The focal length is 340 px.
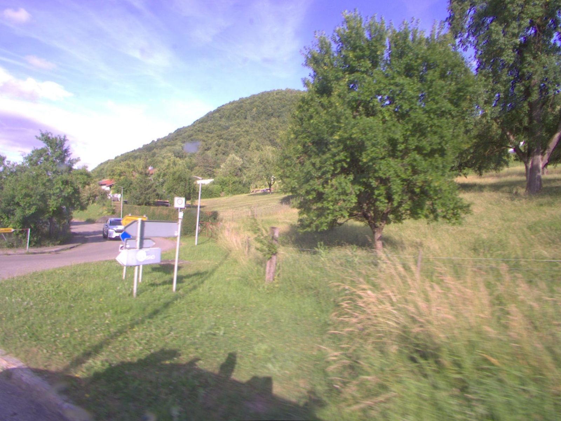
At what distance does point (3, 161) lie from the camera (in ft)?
61.0

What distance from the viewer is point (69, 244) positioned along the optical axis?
69.0 feet

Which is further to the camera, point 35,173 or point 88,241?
point 88,241

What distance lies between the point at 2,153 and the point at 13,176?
1329 mm

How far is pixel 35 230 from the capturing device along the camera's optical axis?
19180 millimetres

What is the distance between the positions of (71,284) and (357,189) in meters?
7.43

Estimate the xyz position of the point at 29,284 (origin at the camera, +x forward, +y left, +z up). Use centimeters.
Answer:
(689, 509, -144)

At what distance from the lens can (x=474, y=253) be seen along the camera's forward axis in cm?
1085

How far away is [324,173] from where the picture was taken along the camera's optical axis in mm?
10274

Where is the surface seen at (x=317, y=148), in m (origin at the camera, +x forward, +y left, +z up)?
(11.74, -1.25, 2.02)

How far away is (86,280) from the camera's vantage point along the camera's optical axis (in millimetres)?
7935

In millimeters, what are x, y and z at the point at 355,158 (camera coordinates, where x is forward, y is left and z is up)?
(10163, -2200, 1470)

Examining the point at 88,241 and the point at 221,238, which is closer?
the point at 221,238

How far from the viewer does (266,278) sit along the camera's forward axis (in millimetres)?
9228

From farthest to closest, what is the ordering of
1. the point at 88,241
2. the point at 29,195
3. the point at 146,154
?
the point at 146,154
the point at 88,241
the point at 29,195

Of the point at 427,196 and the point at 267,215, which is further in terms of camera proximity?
the point at 267,215

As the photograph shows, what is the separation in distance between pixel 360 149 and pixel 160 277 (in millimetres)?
7251

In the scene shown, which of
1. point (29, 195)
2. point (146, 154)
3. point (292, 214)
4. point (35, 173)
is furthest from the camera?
point (146, 154)

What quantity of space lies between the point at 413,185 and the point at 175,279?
7796mm

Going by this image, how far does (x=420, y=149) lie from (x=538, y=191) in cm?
1689

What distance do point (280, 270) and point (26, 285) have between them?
5.60 metres

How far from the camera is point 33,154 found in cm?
2017

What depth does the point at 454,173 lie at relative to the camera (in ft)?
28.3
